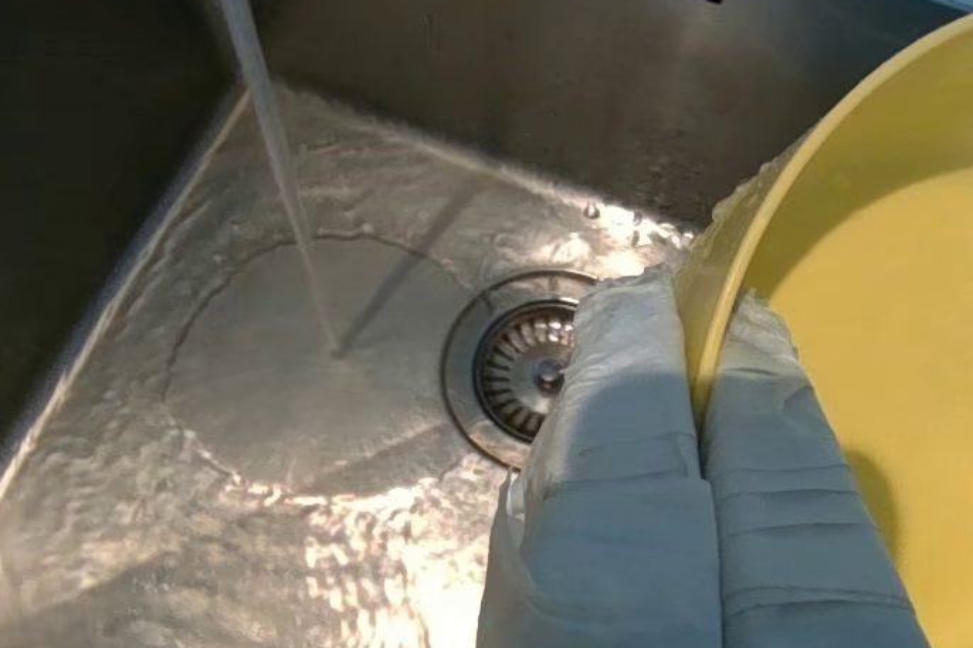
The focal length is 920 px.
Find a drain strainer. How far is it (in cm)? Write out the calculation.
Position in the image: (511, 331)
Edge pixels: (480, 448), (532, 271)
Apparent span = √((532 - 480)² + (448 - 271)²) = 184 px
Physical span ≈ 10.6 cm
Depth = focal length × physical span / apparent span = 920 × 10.6 / 184 = 53.0 cm
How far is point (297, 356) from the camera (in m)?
0.500
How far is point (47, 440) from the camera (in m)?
0.469
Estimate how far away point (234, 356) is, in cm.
49.7
